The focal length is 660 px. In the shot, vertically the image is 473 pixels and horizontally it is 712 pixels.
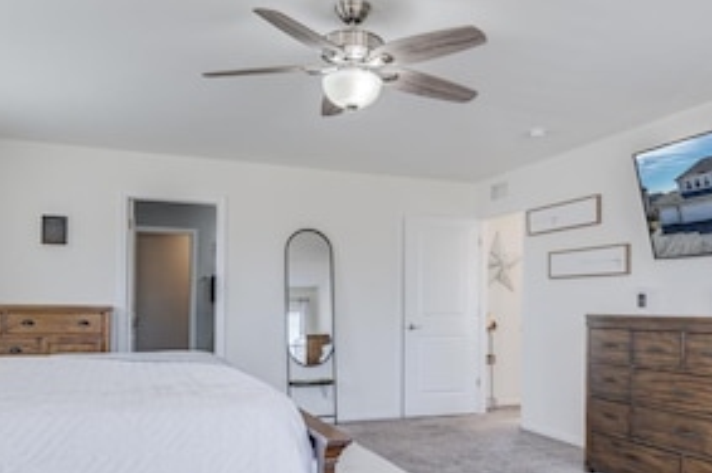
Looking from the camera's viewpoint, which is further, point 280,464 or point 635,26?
point 635,26

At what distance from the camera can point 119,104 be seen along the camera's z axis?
453 cm

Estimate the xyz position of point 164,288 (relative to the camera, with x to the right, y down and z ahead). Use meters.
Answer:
(-2.21, 0.66, 7.85)

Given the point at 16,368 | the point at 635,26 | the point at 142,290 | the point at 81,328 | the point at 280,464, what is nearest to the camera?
the point at 280,464

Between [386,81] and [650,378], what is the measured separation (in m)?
2.35

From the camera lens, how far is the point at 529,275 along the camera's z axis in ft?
19.7

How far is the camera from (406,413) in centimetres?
641

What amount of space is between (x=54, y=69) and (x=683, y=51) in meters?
3.36

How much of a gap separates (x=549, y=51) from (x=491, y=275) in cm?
443

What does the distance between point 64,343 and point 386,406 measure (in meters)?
2.96

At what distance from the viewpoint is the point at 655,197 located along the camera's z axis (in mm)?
4224

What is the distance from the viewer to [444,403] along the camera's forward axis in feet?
21.5

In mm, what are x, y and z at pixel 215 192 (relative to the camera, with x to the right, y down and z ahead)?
(-1218, -337, 6016)

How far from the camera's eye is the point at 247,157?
5.90 m

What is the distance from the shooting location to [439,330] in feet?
21.7

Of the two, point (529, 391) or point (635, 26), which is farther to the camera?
point (529, 391)

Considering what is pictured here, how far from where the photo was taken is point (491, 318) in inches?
297

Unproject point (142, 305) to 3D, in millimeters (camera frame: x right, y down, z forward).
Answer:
(-2431, 852, 7709)

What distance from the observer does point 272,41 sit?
11.1 feet

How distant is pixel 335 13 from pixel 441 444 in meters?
3.44

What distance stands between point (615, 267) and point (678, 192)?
98 cm

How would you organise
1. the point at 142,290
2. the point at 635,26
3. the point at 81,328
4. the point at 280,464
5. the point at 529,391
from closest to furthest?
the point at 280,464
the point at 635,26
the point at 81,328
the point at 529,391
the point at 142,290

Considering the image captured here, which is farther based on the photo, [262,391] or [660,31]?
[660,31]
